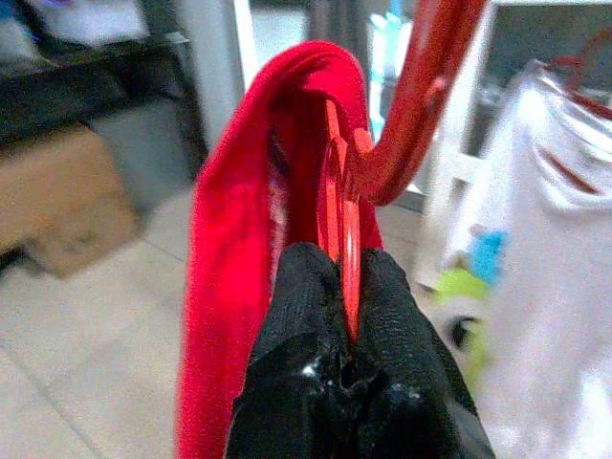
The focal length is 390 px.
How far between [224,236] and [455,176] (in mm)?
878

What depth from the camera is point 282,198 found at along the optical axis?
150 mm

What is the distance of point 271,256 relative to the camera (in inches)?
5.64

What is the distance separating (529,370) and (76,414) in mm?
978

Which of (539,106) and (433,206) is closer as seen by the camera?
(539,106)

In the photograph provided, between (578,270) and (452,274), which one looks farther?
(452,274)

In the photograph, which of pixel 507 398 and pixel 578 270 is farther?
pixel 507 398

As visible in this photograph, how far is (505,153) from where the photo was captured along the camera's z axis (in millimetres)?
453

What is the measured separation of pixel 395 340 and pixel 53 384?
1.205m

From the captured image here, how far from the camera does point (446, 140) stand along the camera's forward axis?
0.892m

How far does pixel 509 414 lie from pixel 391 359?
1.810ft

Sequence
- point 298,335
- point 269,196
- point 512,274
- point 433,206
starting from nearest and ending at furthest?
point 298,335 < point 269,196 < point 512,274 < point 433,206

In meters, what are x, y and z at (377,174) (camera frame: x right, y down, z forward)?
(0.012, -0.008, 0.061)

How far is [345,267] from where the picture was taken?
79 millimetres

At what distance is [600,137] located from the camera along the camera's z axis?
327mm

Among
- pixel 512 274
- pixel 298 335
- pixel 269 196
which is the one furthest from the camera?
pixel 512 274

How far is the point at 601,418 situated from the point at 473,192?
10.95 inches

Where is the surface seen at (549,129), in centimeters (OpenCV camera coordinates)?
(24.5, -9.4, 37.9)

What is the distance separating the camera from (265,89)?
0.409 ft

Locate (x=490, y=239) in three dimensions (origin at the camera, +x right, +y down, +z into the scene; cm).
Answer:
(25.0, 2.0, 51.0)

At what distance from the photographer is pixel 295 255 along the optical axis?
84mm

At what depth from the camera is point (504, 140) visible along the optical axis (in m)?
0.448
